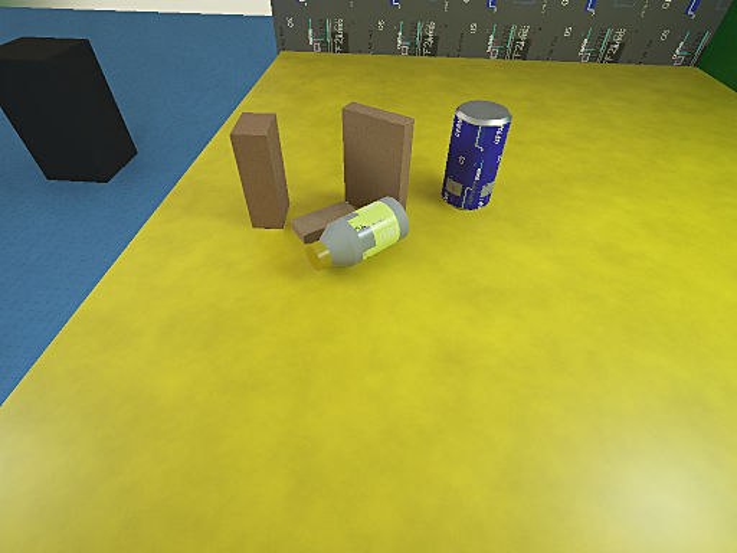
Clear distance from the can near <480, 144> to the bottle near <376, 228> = 101 millimeters
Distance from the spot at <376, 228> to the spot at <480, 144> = 161 millimeters
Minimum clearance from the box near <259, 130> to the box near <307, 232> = 10 millimeters
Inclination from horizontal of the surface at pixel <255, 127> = 1 deg
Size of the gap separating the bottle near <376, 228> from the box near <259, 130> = 71 millimeters
